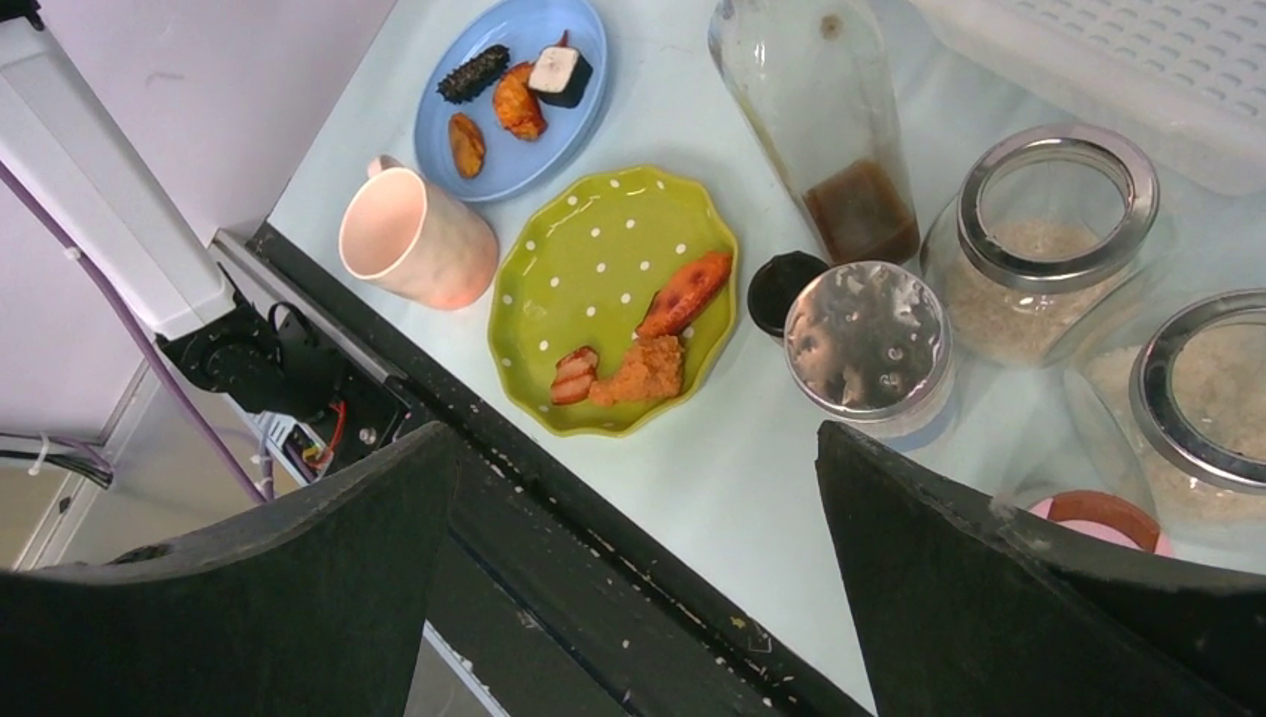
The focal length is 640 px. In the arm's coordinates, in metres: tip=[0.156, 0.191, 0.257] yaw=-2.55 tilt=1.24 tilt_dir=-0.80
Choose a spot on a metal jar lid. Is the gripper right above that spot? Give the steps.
Metal jar lid: pixel (1078, 142)
Going straight down, the gripper lands at: (844, 513)
Error right in the image ≈ 0.124 m
Error up in the image ≈ 0.133 m
Image right, in the arm's axes = (cos(yaw), sin(yaw)) = (cos(-2.55), sin(-2.55)) = (-0.830, -0.558)
Image up, in the arm's axes = (-sin(yaw), cos(yaw)) = (0.558, -0.830)
Move = error right × image right + error up × image up = 0.124 × (-0.830, -0.558) + 0.133 × (0.558, -0.830) = (-0.029, -0.180) m
Target = tip + move = (0.156, 0.191) + (-0.029, -0.180) = (0.127, 0.011) m
Distance to move = √((-0.029)² + (-0.180)²) = 0.182 m
Lined up (within 0.02 m)? 0.182 ≥ 0.02, so no
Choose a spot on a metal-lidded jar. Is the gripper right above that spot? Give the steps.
Metal-lidded jar: pixel (1039, 238)
Going straight down, the gripper lands at: (844, 513)
Error right in the image ≈ 0.105 m
Error up in the image ≈ 0.096 m
Image right, in the arm's axes = (cos(yaw), sin(yaw)) = (cos(-2.55), sin(-2.55)) = (-0.830, -0.558)
Image up, in the arm's axes = (-sin(yaw), cos(yaw)) = (0.558, -0.830)
Move = error right × image right + error up × image up = 0.105 × (-0.830, -0.558) + 0.096 × (0.558, -0.830) = (-0.034, -0.138) m
Target = tip + move = (0.156, 0.191) + (-0.034, -0.138) = (0.122, 0.053) m
Distance to move = √((-0.034)² + (-0.138)²) = 0.142 m
Lined up (within 0.02 m)? 0.142 ≥ 0.02, so no
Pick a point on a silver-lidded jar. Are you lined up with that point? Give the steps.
Silver-lidded jar: pixel (868, 339)
Going straight down, the gripper lands at: (844, 513)
Error right in the image ≈ 0.042 m
Error up in the image ≈ 0.048 m
Image right, in the arm's axes = (cos(yaw), sin(yaw)) = (cos(-2.55), sin(-2.55)) = (-0.830, -0.558)
Image up, in the arm's axes = (-sin(yaw), cos(yaw)) = (0.558, -0.830)
Move = error right × image right + error up × image up = 0.042 × (-0.830, -0.558) + 0.048 × (0.558, -0.830) = (-0.008, -0.063) m
Target = tip + move = (0.156, 0.191) + (-0.008, -0.063) = (0.148, 0.128) m
Distance to move = √((-0.008)² + (-0.063)²) = 0.064 m
Lined up (within 0.02 m)? 0.064 ≥ 0.02, so no
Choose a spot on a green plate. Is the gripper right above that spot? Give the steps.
Green plate: pixel (630, 224)
Going straight down, the gripper lands at: (844, 513)
Error right in the image ≈ -0.127 m
Error up in the image ≈ 0.206 m
Image right, in the arm's axes = (cos(yaw), sin(yaw)) = (cos(-2.55), sin(-2.55)) = (-0.830, -0.558)
Image up, in the arm's axes = (-sin(yaw), cos(yaw)) = (0.558, -0.830)
Move = error right × image right + error up × image up = -0.127 × (-0.830, -0.558) + 0.206 × (0.558, -0.830) = (0.220, -0.100) m
Target = tip + move = (0.156, 0.191) + (0.220, -0.100) = (0.376, 0.091) m
Distance to move = √(0.220² + (-0.100)²) = 0.242 m
Lined up (within 0.02 m)? 0.242 ≥ 0.02, so no
